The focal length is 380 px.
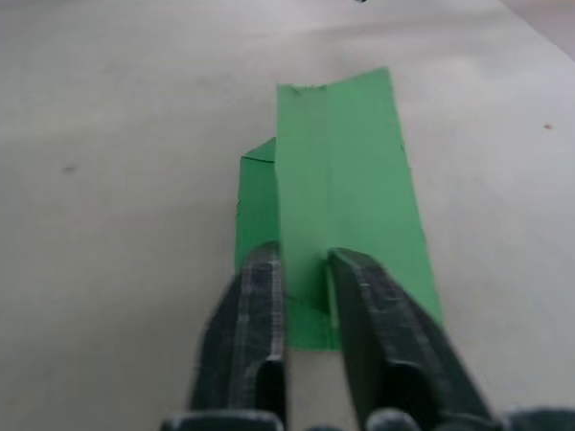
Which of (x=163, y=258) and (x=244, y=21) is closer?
(x=163, y=258)

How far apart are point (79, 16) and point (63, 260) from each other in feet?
0.477

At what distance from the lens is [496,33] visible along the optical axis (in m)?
0.218

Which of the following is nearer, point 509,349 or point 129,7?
point 509,349

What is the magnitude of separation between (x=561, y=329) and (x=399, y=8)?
19.4 centimetres

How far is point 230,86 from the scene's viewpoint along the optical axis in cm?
17.2

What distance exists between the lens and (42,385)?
0.323 feet

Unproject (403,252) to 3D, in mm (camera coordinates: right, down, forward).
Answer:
(39, 12, 127)

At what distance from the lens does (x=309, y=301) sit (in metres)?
0.091

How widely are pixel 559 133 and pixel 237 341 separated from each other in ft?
0.602

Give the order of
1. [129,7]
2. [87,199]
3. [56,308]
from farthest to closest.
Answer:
[129,7]
[87,199]
[56,308]

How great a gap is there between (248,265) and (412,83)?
142 millimetres

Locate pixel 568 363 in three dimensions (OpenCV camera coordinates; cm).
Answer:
(8.4, 4.4, 11.3)

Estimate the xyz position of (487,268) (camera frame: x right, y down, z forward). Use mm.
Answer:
(68, 18, 129)

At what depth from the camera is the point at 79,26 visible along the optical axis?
0.617 feet

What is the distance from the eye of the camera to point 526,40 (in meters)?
0.216

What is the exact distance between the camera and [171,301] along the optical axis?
0.115 metres

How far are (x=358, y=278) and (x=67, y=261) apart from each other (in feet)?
0.313

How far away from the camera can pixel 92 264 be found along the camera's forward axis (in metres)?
0.119

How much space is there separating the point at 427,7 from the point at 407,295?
0.724ft

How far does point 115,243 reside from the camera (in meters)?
0.124

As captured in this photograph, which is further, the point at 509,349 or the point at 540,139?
the point at 540,139

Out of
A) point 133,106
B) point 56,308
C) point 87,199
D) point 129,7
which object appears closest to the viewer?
point 56,308
